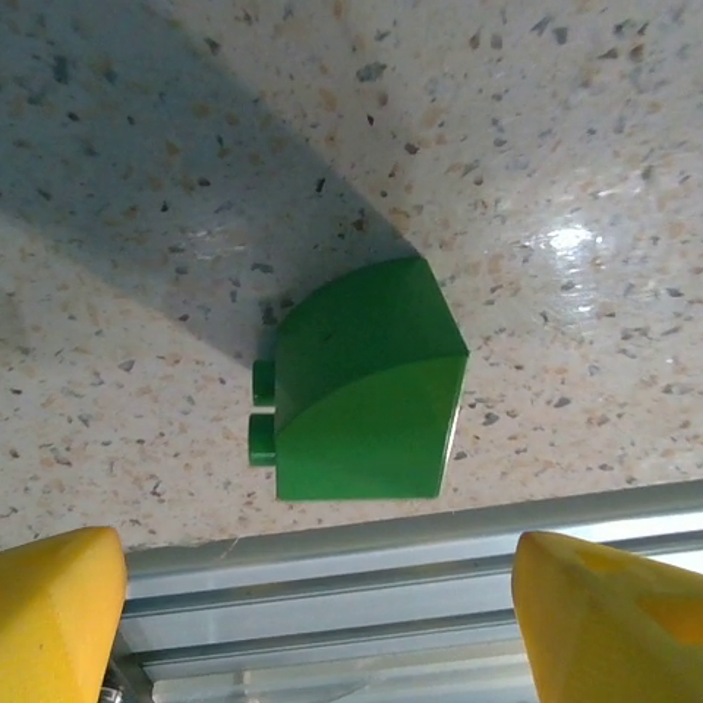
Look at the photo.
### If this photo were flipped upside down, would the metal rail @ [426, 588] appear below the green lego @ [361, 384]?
no

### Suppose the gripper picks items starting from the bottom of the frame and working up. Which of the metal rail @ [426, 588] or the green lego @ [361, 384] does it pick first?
the metal rail

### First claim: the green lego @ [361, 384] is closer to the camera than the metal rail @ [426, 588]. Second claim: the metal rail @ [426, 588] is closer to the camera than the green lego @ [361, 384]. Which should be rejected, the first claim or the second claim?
the second claim

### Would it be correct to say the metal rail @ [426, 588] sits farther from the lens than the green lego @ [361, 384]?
yes

